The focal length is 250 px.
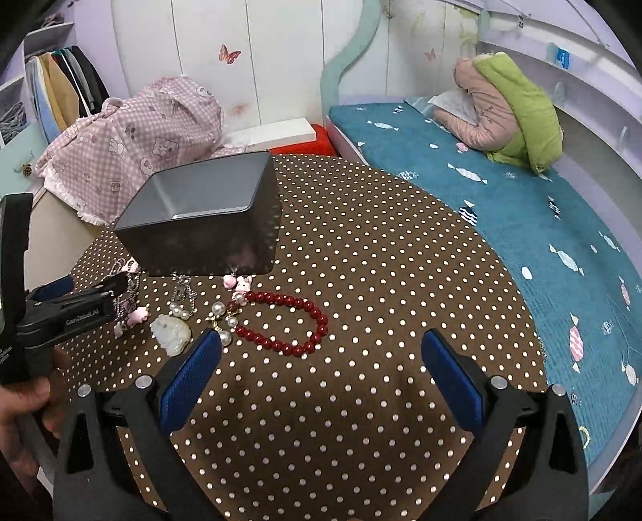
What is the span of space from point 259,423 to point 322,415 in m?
0.041

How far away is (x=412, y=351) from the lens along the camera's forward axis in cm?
15.4

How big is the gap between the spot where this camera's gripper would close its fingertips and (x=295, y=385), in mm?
50

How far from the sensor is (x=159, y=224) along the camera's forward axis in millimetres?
158

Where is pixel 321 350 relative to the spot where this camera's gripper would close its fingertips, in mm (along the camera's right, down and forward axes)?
(0, 24, 32)

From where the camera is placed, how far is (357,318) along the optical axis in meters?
0.175

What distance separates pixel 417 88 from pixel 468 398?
1.774 meters

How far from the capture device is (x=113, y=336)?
167 millimetres

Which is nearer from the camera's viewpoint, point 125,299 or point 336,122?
point 125,299

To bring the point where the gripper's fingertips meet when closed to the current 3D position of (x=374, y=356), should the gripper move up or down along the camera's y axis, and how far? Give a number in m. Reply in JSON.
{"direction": "down", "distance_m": 0.027}

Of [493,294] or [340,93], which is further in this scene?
[340,93]

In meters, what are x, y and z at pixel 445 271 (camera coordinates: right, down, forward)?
(0.107, 0.009, 0.193)

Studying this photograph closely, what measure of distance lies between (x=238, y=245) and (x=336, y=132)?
1201 millimetres

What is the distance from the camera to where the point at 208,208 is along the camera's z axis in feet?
0.864

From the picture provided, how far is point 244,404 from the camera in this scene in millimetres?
138

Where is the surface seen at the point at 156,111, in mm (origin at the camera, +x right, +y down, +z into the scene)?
(-614, -560, 645)

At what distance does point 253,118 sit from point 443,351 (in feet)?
4.995

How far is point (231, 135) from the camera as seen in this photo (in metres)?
1.221

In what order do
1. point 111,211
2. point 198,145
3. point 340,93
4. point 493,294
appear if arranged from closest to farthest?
point 493,294 < point 111,211 < point 198,145 < point 340,93

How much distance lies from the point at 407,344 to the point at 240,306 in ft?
0.421

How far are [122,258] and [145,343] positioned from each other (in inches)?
5.35

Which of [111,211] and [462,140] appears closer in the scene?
[111,211]

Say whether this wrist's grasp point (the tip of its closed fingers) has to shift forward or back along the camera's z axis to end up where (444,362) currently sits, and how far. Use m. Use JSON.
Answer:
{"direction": "back", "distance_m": 0.047}

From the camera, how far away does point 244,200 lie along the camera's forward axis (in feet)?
0.843

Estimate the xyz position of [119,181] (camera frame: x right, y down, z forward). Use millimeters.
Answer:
(-675, -268, 596)

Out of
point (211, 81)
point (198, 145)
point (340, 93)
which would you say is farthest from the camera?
point (340, 93)

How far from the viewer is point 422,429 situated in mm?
119
